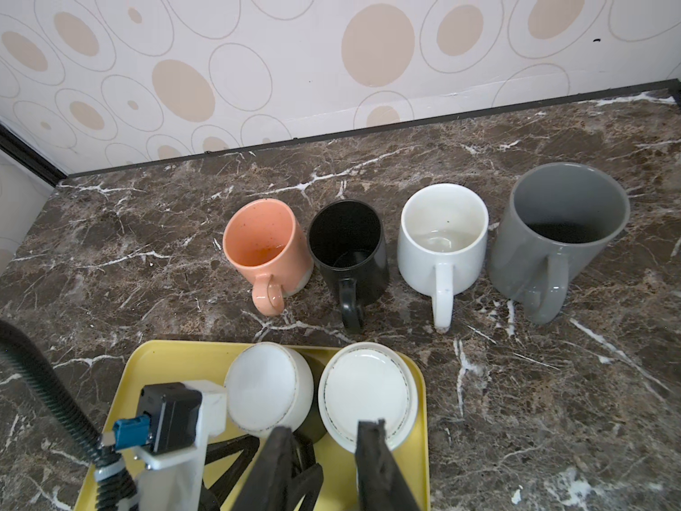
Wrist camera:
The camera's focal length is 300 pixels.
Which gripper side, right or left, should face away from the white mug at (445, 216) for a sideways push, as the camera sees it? Left.
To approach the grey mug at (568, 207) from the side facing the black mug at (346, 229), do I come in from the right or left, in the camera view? Left.
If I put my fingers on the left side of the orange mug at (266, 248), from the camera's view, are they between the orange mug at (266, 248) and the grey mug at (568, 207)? No.
